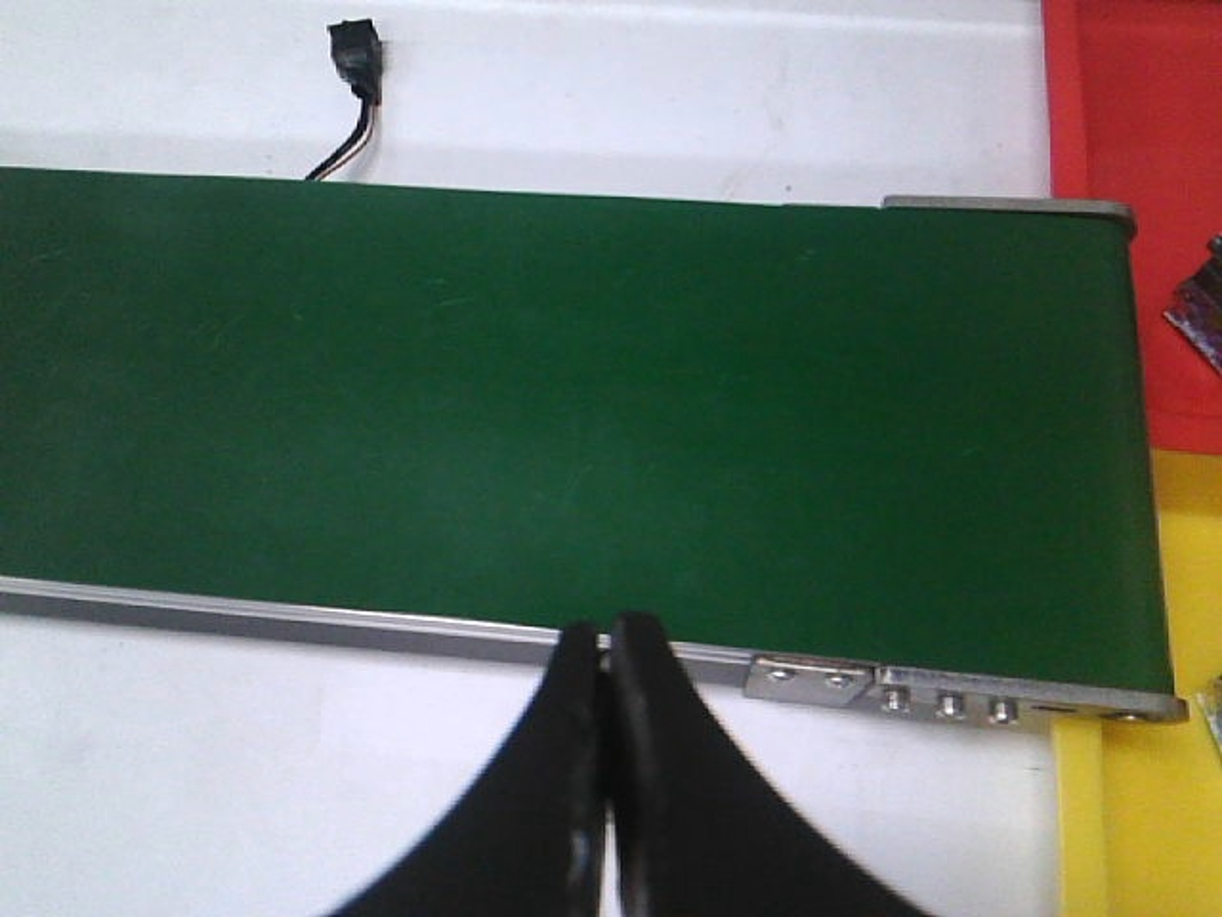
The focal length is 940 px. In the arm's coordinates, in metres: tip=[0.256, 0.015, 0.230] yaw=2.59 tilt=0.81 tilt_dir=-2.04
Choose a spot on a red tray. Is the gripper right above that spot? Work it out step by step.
Red tray: pixel (1135, 65)
Spot straight below the gripper: (681, 798)
Gap right in the picture ≈ 0.208 m
Gap up in the picture ≈ 0.296 m
Picture right, in the arm's axes = (cos(yaw), sin(yaw)) = (cos(2.59), sin(2.59)) = (-0.852, 0.524)
Picture up, in the arm's axes = (-sin(yaw), cos(yaw)) = (-0.524, -0.852)
Move = gap right × picture right + gap up × picture up = 0.208 × (-0.852, 0.524) + 0.296 × (-0.524, -0.852) = (-0.332, -0.143) m
New position = tip + move = (0.256, 0.015) + (-0.332, -0.143) = (-0.076, -0.128) m
Distance to move = √((-0.332)² + (-0.143)²) = 0.361 m
Lined up (within 0.02 m)? 0.361 ≥ 0.02, so no
